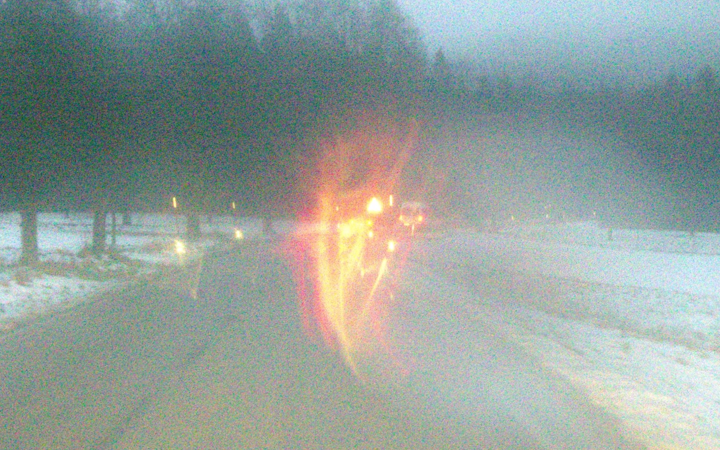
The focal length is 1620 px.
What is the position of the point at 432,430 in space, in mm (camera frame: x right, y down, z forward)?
(533, 1493, 11831)

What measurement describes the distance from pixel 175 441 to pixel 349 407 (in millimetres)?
2570

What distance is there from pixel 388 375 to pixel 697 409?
134 inches

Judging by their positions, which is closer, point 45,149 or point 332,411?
point 332,411

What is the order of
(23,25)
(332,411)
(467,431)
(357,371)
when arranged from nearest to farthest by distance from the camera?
(467,431) → (332,411) → (357,371) → (23,25)

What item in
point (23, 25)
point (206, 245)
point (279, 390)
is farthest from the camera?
point (206, 245)

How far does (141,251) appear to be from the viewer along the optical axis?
5220cm

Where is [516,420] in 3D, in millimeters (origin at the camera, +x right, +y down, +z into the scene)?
(1195, 1489, 12404)

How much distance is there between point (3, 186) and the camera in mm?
42421

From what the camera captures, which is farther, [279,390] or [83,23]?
[83,23]

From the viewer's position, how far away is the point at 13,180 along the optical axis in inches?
1669

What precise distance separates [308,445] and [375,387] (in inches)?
150

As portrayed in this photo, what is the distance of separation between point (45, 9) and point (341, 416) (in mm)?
29491

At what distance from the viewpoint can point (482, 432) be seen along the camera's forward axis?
460 inches

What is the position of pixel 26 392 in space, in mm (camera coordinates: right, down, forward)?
(-2978, 1483, 14400)

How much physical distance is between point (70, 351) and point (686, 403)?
25.2 ft

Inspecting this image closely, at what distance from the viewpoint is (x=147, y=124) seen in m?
43.0

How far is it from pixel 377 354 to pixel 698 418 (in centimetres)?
544

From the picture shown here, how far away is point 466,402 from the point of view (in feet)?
43.4

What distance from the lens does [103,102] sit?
41791 millimetres

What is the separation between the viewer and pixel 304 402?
13.5 metres

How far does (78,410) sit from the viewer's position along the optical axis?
13.2 metres

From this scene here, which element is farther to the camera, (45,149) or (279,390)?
(45,149)
